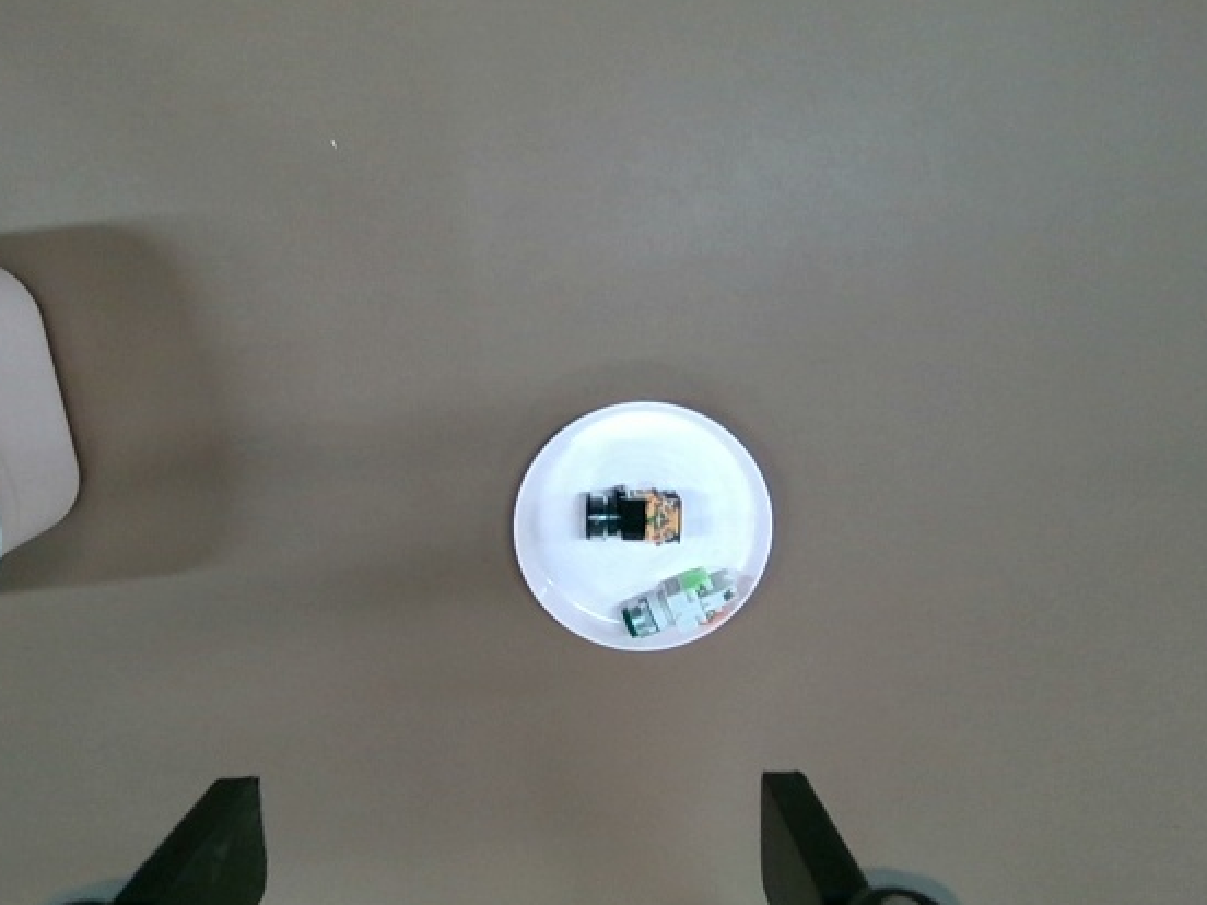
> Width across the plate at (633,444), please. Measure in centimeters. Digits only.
18.4
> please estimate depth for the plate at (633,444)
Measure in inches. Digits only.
23.7
